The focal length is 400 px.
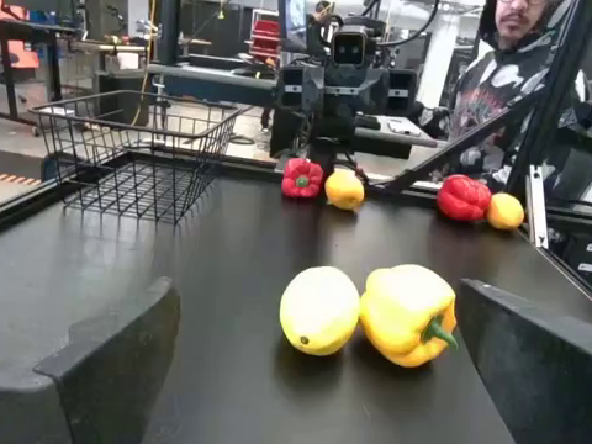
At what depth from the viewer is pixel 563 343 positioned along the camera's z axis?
71 millimetres

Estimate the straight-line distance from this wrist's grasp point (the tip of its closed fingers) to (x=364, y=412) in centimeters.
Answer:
21.4

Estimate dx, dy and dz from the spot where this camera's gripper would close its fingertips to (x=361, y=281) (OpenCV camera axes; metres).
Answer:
(0.067, 0.047, 0.344)

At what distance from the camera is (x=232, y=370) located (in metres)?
0.303

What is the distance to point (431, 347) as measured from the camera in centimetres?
31.3

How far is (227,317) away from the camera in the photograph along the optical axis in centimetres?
36.0

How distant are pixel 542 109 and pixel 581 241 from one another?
0.257 metres

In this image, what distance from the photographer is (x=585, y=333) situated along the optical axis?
0.242ft

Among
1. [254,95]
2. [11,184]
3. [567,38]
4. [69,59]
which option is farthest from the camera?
[69,59]

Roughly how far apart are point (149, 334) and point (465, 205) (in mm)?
656

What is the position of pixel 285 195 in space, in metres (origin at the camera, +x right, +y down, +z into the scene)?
(-0.018, -0.045, 0.676)

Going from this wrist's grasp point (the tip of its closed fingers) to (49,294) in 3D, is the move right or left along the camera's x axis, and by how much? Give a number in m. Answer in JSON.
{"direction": "left", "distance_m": 0.229}

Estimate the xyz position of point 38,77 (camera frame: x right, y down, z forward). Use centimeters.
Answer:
(-256.2, -144.3, 388.1)

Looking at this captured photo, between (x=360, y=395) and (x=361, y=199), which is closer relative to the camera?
(x=360, y=395)

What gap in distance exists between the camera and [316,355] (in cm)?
33.1

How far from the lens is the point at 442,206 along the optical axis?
2.265ft

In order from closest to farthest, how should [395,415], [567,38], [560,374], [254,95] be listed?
[560,374]
[395,415]
[567,38]
[254,95]

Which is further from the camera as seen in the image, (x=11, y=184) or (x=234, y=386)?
(x=11, y=184)

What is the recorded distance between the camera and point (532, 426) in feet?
0.261

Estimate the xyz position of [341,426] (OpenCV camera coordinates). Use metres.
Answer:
(0.031, 0.140, 0.272)

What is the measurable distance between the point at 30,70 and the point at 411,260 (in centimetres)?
459.5

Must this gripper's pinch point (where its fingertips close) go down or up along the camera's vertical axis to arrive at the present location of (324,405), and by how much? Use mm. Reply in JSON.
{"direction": "down", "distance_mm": 112}

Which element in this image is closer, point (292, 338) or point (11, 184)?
point (292, 338)

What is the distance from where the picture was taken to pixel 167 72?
106.5 centimetres

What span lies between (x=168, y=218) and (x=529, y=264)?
505mm

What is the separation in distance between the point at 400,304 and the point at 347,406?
0.087 meters

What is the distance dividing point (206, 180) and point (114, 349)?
2.098ft
